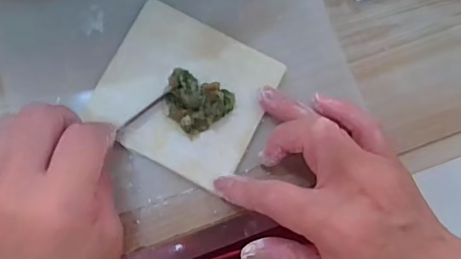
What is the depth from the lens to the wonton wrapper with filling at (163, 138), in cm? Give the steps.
Opposite edges: (109, 63), (253, 135)
Real span across the line of sight ≈ 10.0 cm
Apparent span = √((253 − 109)² + (135 − 63)²) = 161 px
Focal length ≈ 470 px
Depth = focal length × real span / apparent span = 470 × 10.0 / 161 = 29.2 cm
